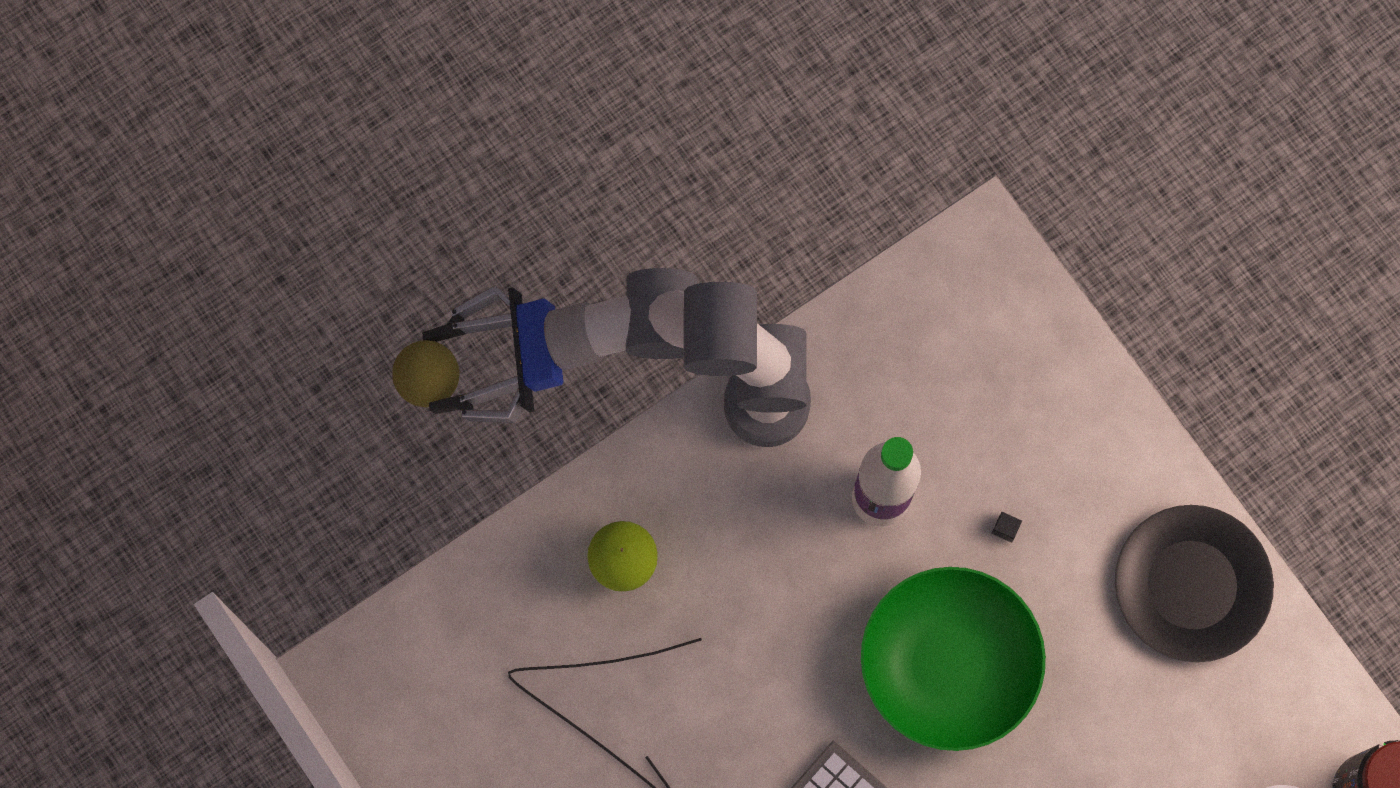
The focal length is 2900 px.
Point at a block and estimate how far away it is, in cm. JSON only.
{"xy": [1006, 527], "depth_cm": 297.2}
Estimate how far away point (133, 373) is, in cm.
389.5
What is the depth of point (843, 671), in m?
2.96
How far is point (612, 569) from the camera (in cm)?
291.9
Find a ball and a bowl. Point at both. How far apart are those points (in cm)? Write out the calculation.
Ball: pixel (425, 373), depth ≈ 285.1 cm
Bowl: pixel (953, 658), depth ≈ 295.9 cm
Gap in the image plane ≈ 60.3 cm
Depth gap = 295.9 - 285.1 = 10.8 cm
Straight-line distance = √(gap in the image plane² + depth gap²) = √(60.3² + 10.8²) = 61.3 cm
